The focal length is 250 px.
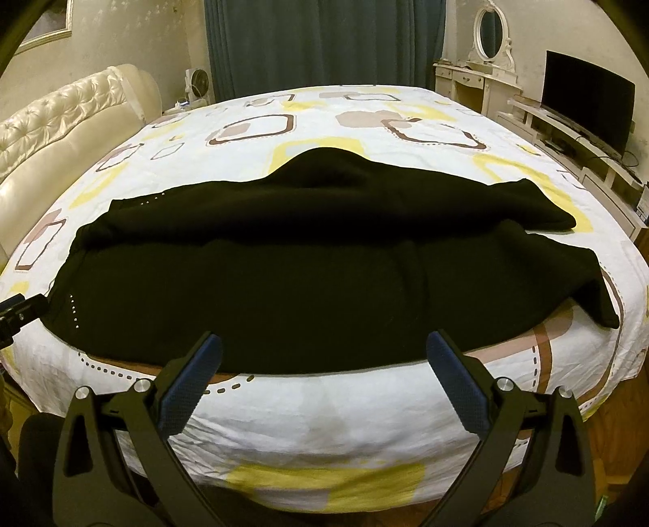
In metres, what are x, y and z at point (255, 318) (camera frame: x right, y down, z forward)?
(-0.056, 0.046, 0.194)

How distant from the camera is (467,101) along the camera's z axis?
182.7 cm

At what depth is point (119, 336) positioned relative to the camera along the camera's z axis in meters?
0.18

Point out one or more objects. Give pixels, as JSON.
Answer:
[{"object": "oval mirror", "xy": [491, 28]}]

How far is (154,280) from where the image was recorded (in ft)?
0.74

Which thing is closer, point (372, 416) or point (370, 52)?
point (372, 416)

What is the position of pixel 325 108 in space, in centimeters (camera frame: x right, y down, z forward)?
(0.3, -52.9, 75.0)

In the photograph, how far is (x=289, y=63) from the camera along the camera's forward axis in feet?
7.17

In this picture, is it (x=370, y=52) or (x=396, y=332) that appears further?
(x=370, y=52)

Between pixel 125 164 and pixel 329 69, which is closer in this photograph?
pixel 125 164

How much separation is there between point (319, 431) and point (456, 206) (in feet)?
0.82

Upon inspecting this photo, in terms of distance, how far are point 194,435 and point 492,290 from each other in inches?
10.99

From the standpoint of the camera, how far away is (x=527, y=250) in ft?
0.67

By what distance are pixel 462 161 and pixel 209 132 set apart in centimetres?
74.2

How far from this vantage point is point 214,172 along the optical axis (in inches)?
16.69

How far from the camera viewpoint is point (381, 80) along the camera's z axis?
7.753ft

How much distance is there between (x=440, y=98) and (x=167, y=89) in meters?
2.49

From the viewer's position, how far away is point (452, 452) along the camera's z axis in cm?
11.5
